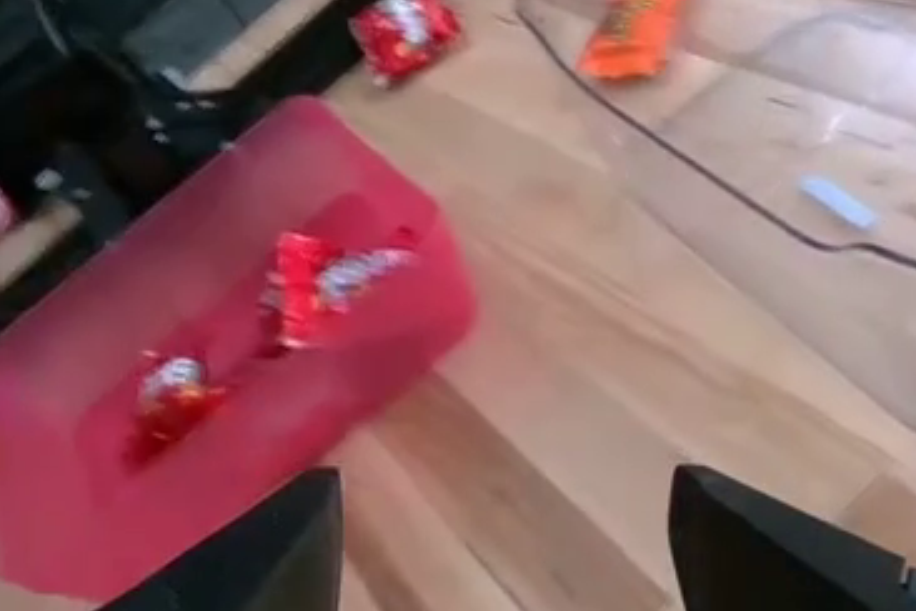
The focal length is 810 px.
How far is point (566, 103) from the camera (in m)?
0.470
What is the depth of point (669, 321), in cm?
35.4
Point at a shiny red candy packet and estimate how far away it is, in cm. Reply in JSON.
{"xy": [406, 26], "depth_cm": 56.3}
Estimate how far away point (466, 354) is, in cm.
39.6
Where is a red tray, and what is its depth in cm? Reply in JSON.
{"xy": [93, 519], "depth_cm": 34.9}
